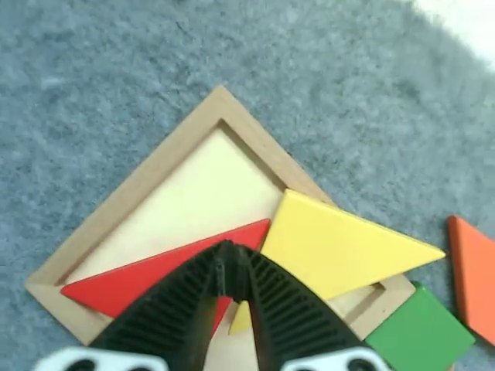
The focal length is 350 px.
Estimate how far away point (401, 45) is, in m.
0.151
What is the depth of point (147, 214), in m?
0.153
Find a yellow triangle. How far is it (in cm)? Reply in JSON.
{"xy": [339, 253], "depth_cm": 14.4}
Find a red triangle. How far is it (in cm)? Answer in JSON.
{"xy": [473, 250], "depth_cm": 14.9}
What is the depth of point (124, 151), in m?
0.155
